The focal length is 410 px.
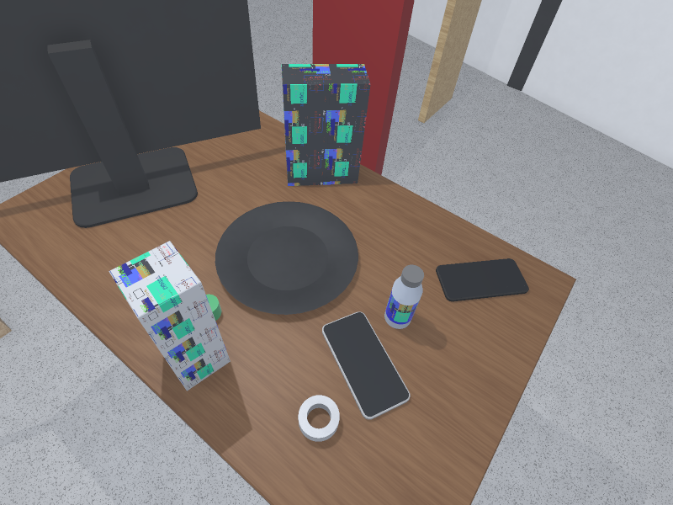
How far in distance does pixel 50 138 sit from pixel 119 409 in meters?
1.118

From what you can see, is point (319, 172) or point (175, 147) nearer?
point (319, 172)

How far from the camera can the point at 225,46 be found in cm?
67.1

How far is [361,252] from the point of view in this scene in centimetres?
73.2

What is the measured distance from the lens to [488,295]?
682 millimetres

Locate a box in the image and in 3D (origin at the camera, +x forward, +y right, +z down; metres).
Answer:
(324,122), at (0.717, -0.021, -0.229)

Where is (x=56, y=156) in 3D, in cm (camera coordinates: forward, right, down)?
(69.3, -47.6, -16.3)

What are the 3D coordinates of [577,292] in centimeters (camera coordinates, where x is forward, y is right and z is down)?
(187.1, 110.8, 18.4)

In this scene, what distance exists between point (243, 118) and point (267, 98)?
206.7 cm

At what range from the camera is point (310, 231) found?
0.750 meters

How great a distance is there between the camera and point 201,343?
1.671 feet

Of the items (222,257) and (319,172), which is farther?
(319,172)

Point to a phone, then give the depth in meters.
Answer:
(365, 365), 0.593 meters

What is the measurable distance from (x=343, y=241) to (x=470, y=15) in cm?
219.3

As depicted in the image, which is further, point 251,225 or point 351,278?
point 251,225

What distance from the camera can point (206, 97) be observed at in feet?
2.371

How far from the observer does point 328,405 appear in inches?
21.46

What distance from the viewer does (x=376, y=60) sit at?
1.531 m

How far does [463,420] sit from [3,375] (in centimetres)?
169.4
